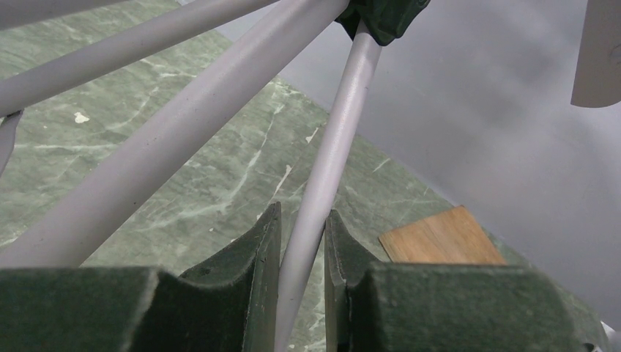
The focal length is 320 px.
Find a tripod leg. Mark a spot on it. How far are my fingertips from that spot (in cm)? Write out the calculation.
Where the fingertips would meet: pixel (303, 214), depth ≈ 14.9 cm
Tripod leg: pixel (322, 185), depth ≈ 12.9 cm
Ahead = object depth - fingertip depth = 12.9 - 14.9 = -2.0 cm
Right of the fingertips ≈ 0.8 cm
Down from the fingertips ≈ -1.4 cm
Straight-line distance = sqrt(ahead^2 + right^2 + down^2) = sqrt((-2.0)^2 + 0.8^2 + (-1.4)^2) = 2.6 cm
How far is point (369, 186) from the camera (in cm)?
44.1
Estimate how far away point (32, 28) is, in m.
0.312
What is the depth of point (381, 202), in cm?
43.2
